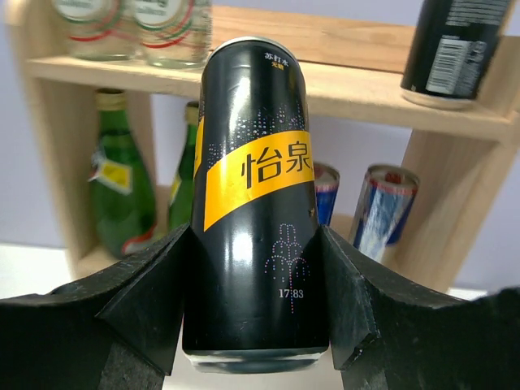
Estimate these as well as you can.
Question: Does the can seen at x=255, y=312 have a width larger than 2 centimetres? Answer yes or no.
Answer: yes

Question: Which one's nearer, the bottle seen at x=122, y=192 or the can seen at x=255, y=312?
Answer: the can

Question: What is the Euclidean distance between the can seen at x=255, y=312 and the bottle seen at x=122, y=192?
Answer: 25.9 centimetres

